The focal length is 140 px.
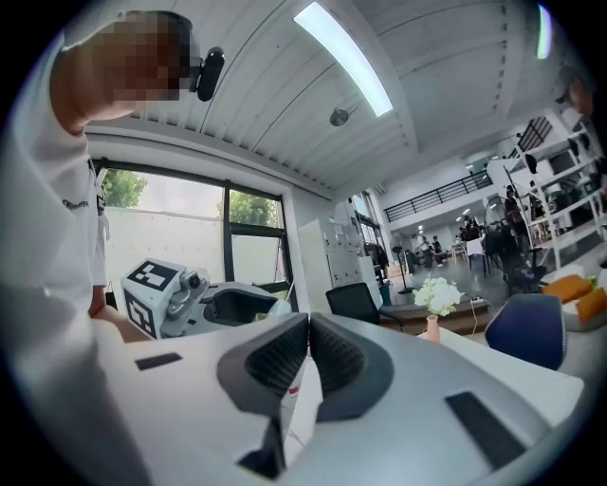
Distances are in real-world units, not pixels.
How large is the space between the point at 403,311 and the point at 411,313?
0.160 m

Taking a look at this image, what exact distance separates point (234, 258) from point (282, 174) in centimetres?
142.6

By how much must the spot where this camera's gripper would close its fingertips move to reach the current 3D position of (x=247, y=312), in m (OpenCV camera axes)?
(-0.089, 0.058, 0.091)

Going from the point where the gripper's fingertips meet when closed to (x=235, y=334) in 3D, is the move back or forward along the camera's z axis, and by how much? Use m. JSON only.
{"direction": "back", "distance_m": 0.038}

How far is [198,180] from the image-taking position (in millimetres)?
1512

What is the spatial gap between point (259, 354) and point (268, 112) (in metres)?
1.958

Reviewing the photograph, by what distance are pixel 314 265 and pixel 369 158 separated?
209.1cm

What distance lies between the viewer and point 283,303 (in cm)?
17.6

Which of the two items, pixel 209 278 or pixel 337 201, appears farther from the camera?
pixel 337 201

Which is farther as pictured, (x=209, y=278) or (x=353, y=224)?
(x=353, y=224)

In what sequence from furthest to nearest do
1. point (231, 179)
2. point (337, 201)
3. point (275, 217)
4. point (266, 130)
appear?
point (337, 201)
point (275, 217)
point (231, 179)
point (266, 130)

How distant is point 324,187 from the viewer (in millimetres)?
2968

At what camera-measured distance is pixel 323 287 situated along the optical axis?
172.3 cm

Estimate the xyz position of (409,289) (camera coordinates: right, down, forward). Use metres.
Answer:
(2.410, 1.156, 2.950)

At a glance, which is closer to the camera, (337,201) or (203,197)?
(203,197)

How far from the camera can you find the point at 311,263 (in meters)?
1.888

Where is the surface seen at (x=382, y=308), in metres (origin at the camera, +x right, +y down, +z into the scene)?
(1.391, 1.270, 2.398)

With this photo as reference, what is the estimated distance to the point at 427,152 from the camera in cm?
177.8

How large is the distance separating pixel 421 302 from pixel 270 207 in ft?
7.647

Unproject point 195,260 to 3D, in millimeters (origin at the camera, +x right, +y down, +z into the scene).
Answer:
(-1258, 214, 1333)

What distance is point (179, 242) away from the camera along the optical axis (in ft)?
4.096

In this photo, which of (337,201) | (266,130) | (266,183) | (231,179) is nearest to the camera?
(266,130)

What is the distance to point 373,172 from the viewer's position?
242.6cm

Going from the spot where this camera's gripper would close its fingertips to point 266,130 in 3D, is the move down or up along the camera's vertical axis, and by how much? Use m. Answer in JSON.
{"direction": "up", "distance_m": 1.430}

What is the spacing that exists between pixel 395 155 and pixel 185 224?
332.3cm

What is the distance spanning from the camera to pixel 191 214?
1403mm

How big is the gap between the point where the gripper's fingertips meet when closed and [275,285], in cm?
198.1
